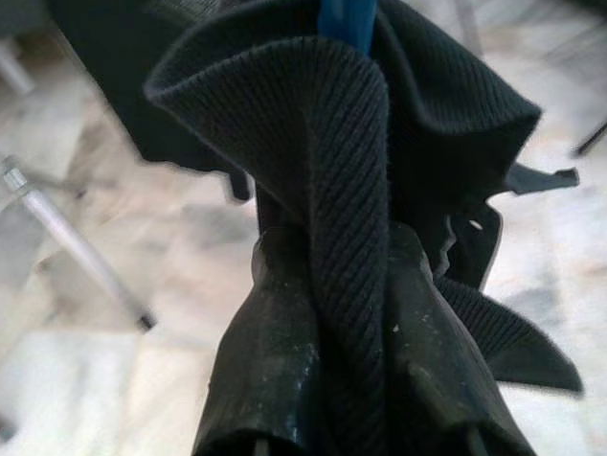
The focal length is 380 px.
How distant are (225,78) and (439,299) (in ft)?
0.17

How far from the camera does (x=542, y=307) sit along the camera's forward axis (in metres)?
0.76

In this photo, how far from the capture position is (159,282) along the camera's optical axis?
83.9cm

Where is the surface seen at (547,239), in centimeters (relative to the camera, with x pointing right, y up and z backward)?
(53.4, -2.4, -83.3)

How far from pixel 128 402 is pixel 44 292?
1.075 ft

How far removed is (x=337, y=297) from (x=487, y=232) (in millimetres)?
149

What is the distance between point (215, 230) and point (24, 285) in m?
0.44

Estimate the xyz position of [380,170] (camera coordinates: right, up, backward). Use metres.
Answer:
(0.012, 0.009, -0.060)

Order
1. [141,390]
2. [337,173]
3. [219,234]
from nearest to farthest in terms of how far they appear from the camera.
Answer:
[337,173] < [141,390] < [219,234]

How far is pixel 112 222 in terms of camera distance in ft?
3.00

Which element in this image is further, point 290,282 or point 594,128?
point 594,128

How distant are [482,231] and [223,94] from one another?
153mm

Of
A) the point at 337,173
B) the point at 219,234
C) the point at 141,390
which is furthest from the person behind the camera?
the point at 219,234

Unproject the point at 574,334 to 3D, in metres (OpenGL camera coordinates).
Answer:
(0.520, -0.204, -0.727)

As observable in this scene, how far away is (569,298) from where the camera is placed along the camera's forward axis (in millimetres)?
767

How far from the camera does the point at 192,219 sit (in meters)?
0.91

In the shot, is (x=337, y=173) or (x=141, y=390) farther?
(x=141, y=390)

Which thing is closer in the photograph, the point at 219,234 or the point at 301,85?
the point at 301,85

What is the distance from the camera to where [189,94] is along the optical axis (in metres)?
0.07

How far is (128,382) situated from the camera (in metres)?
0.74

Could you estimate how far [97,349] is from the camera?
779mm

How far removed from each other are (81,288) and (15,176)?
0.31 meters

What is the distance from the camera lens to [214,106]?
68 mm
